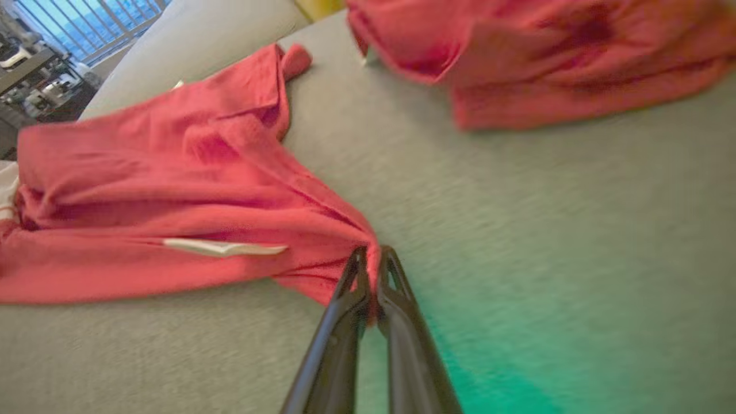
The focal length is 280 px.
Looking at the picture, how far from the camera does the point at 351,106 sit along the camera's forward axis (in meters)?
0.184

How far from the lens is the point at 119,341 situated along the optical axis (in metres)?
0.133

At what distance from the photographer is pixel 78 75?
2079 millimetres

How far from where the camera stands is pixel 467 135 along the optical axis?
14.3 centimetres

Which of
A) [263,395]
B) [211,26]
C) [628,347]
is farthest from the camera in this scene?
[211,26]

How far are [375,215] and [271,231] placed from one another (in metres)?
0.049

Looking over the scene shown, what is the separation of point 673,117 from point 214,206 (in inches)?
8.71

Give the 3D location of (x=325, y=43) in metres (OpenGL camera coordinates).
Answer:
(-0.040, 0.171, -0.258)

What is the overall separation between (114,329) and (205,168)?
9.6 cm

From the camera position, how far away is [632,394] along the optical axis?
0.080 m

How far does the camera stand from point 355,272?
9.6 cm

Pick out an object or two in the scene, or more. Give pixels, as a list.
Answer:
- white label (225,248)

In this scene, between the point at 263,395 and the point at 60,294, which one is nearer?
the point at 263,395

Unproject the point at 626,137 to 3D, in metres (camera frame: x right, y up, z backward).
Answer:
(0.114, 0.041, -0.121)

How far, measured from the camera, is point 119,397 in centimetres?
11.9

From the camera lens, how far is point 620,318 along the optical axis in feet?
0.294

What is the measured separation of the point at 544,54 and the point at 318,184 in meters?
0.110

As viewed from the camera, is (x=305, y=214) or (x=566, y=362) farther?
(x=305, y=214)
